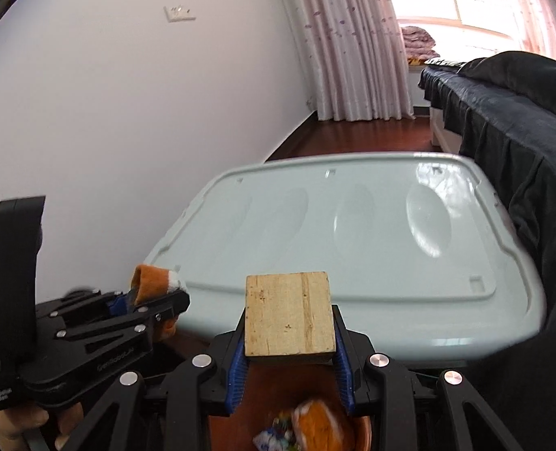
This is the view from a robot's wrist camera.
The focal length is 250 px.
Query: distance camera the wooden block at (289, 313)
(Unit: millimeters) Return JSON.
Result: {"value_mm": 94}
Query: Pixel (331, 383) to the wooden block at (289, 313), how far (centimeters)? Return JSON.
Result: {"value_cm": 34}
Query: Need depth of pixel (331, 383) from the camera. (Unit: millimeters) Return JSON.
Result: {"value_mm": 338}
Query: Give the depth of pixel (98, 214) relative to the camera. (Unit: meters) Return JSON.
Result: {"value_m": 0.58}
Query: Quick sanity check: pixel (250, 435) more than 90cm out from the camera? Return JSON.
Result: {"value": false}
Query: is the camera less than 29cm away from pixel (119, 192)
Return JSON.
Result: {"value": false}
